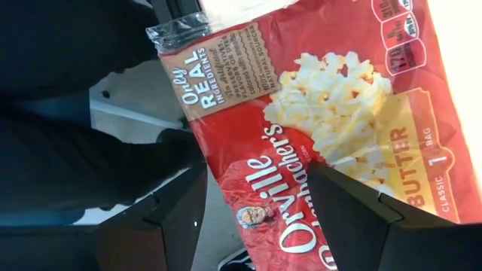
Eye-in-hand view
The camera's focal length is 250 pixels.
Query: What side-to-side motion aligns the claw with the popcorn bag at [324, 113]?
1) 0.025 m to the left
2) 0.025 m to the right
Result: 2)
